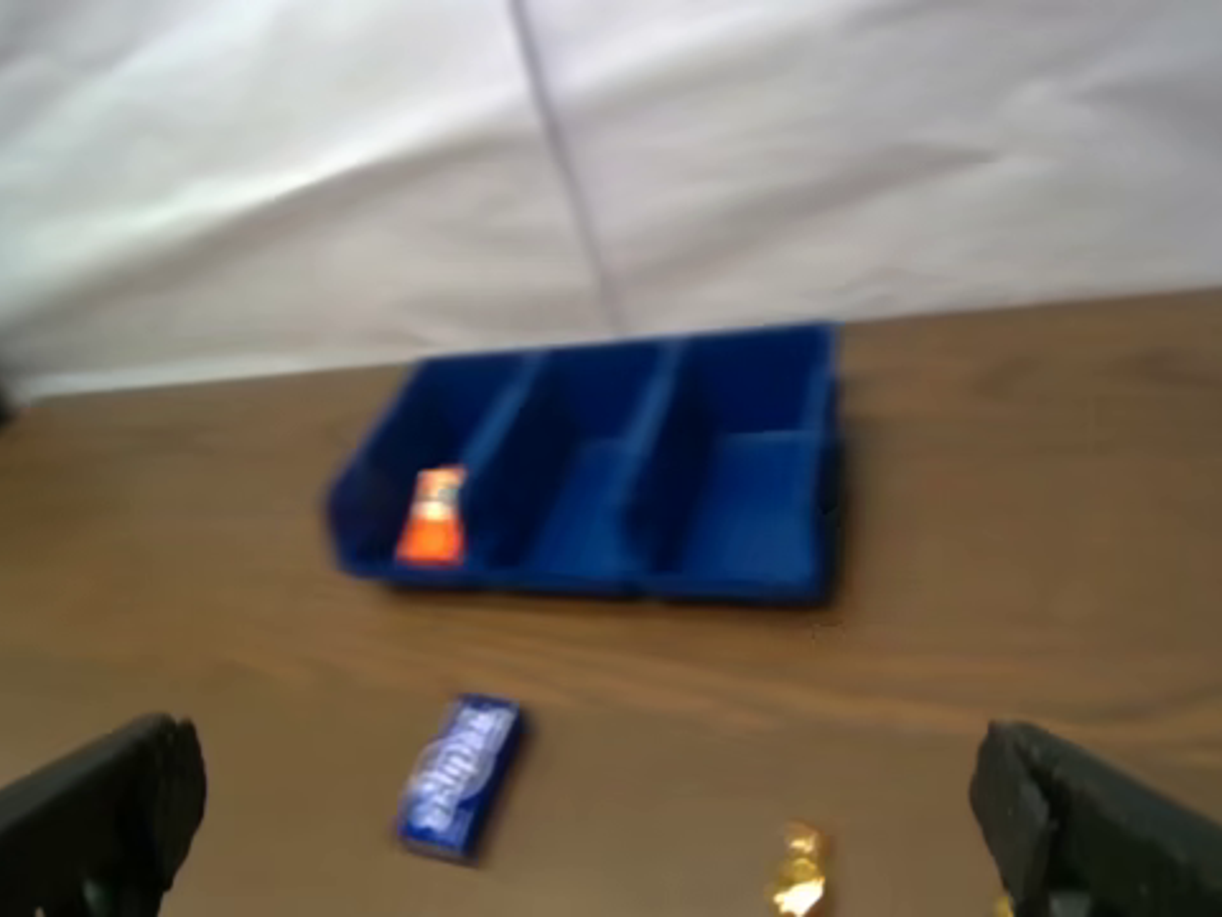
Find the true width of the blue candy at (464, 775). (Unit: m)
0.044 meters

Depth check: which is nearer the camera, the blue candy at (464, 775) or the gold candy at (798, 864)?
The gold candy

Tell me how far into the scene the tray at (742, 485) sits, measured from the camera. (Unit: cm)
52.0 centimeters

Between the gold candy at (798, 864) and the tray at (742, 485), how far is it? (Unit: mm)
238 millimeters

